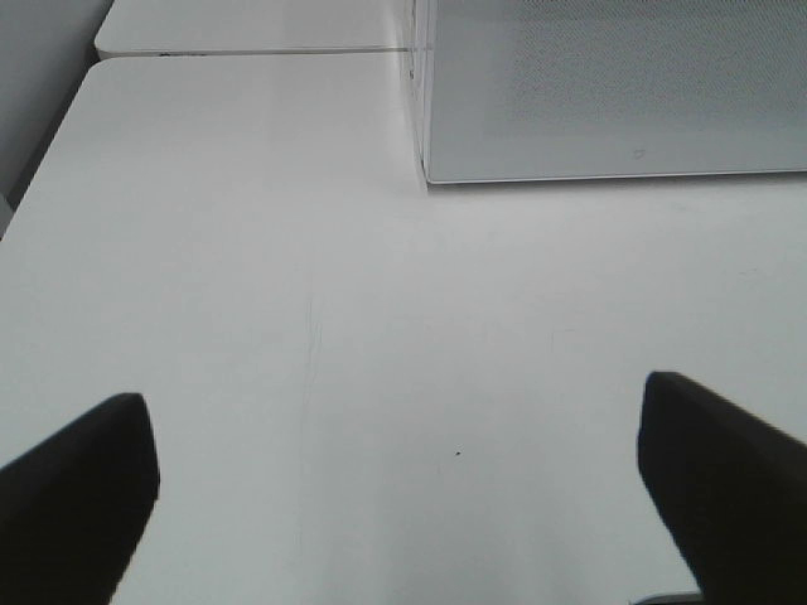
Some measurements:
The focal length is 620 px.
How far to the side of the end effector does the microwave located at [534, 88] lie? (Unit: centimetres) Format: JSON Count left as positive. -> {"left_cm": -11}
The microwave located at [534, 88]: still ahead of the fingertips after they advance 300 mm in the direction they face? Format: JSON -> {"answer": true}
